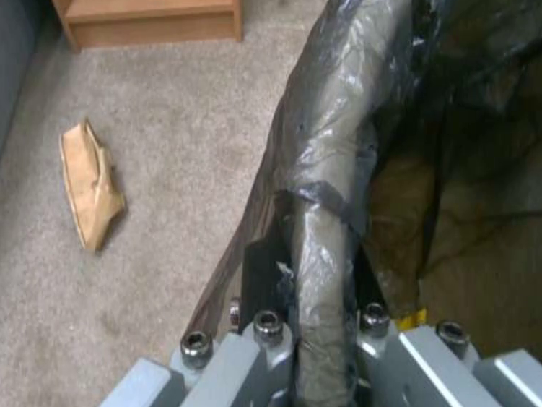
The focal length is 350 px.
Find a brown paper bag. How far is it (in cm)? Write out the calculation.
Position in the image: (90, 183)
Opposite edges: (76, 125), (106, 235)
Apparent span = sqrt((106 - 76)**2 + (235 - 125)**2) = 114 px
Physical span ~ 18.6 cm
Depth = focal length * physical span / apparent span = 350 * 18.6 / 114 = 57.1 cm
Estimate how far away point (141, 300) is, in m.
0.541
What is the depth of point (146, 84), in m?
0.753
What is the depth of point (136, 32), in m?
0.796
